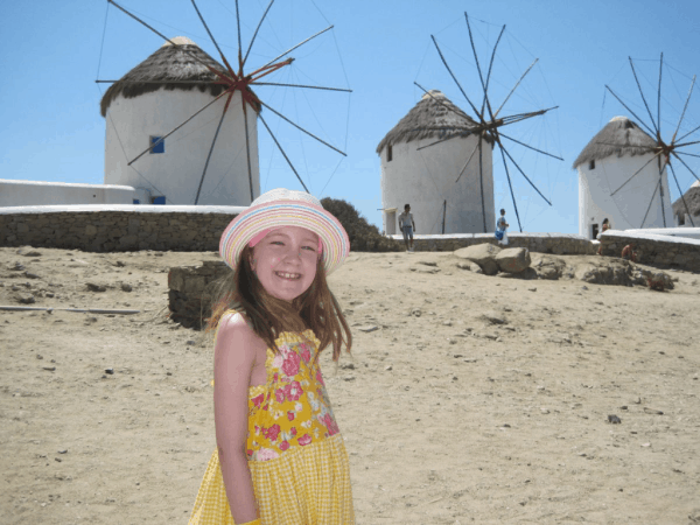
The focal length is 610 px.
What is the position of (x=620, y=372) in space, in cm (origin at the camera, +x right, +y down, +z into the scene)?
(278, 113, 627)

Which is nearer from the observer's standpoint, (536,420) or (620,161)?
(536,420)

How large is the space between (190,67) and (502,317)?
1230cm

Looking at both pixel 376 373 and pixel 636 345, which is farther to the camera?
pixel 636 345

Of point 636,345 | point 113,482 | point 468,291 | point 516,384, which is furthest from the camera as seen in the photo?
point 468,291

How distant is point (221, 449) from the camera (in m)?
1.42

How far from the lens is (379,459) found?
3.96 metres

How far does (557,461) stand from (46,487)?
10.1ft

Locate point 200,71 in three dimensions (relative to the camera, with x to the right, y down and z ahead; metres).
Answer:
(-4.01, -5.10, 16.30)

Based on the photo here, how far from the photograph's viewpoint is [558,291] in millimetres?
9883

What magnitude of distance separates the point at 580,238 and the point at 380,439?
1273 cm

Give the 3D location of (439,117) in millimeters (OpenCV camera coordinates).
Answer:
(2986, -4860, 20391)

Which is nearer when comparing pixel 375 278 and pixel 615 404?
pixel 615 404

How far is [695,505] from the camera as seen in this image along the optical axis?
3293 mm

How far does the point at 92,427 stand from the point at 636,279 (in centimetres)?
1021

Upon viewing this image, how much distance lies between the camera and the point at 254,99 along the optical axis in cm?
1641

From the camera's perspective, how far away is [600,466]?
3865mm

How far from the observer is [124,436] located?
4195mm

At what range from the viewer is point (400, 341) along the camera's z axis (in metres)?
6.80

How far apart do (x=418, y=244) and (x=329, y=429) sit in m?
14.6

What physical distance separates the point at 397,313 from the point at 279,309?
6203 mm

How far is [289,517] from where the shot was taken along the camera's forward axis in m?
1.49

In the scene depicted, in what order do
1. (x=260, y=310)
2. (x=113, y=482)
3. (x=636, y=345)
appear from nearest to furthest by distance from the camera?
(x=260, y=310), (x=113, y=482), (x=636, y=345)
